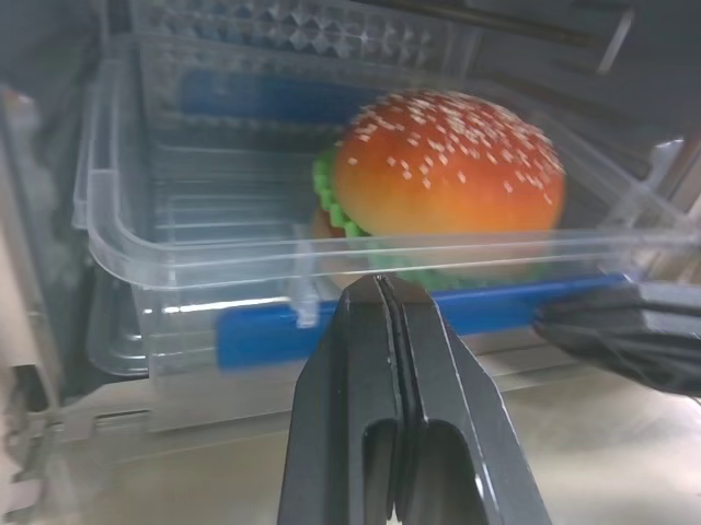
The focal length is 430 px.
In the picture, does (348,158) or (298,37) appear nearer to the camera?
(348,158)

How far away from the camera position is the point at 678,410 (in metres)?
0.221

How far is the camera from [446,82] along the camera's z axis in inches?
13.73

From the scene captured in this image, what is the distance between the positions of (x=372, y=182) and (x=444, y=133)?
0.035 metres

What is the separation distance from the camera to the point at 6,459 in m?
0.139

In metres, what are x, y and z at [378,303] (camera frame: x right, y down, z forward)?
(0.005, 0.007, 0.079)

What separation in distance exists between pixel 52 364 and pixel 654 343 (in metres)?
0.183

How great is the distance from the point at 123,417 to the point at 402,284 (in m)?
0.121

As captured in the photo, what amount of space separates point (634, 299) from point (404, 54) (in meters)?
0.270

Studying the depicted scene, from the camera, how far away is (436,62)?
34.1cm

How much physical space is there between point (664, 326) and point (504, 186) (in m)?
0.073

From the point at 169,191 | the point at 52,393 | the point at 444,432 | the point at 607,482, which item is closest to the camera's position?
the point at 444,432

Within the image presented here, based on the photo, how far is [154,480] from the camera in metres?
0.143

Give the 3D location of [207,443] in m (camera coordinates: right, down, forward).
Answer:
(-0.052, 0.066, 0.157)

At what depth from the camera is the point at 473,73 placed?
346 millimetres

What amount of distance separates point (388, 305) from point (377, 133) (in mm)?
122

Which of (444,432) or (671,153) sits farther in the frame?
(671,153)

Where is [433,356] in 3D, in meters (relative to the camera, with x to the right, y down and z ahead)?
(0.013, 0.014, 0.068)

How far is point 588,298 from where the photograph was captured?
145 mm

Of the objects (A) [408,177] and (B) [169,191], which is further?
(B) [169,191]

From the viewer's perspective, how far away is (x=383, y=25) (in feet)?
1.022

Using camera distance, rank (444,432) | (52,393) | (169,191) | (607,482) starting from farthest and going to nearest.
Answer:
(169,191) → (607,482) → (52,393) → (444,432)

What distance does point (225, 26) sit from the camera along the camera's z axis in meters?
0.278
